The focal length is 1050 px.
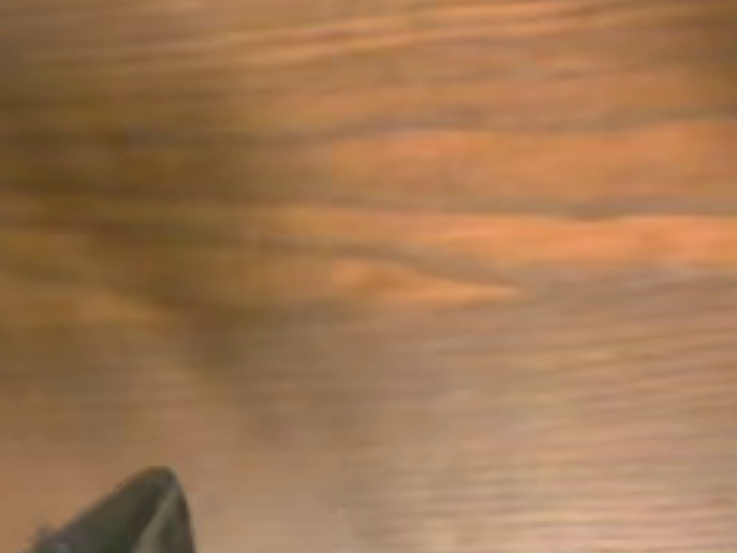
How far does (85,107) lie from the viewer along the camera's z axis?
0.357m

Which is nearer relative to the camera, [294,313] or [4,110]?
[294,313]

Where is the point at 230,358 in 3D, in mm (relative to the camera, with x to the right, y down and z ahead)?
(-39, 24, 322)

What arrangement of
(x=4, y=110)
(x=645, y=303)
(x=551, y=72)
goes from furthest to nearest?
(x=4, y=110) → (x=551, y=72) → (x=645, y=303)

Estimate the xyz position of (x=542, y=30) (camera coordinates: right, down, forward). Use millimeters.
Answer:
(52, -73, 304)

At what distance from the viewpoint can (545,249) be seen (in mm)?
292

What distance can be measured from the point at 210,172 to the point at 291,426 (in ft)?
0.275

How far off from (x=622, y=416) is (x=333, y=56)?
14.2cm

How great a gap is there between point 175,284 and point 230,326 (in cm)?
2.4

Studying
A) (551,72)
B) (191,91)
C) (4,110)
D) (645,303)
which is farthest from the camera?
(4,110)

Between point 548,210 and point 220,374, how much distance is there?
0.109 m

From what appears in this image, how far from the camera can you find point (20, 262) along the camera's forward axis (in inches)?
13.99

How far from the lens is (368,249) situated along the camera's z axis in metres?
0.312

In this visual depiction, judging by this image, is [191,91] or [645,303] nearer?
[645,303]

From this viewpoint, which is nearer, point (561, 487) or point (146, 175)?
point (561, 487)

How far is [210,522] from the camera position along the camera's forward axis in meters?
0.316

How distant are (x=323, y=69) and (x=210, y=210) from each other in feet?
0.183

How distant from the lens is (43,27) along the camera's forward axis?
1.211ft

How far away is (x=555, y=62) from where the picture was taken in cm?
30.0

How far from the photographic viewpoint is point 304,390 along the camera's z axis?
31.2 cm

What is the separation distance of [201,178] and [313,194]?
0.128 ft

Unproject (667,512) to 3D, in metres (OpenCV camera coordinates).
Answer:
(0.078, 0.062, 0.269)

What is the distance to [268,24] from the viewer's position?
1.107ft
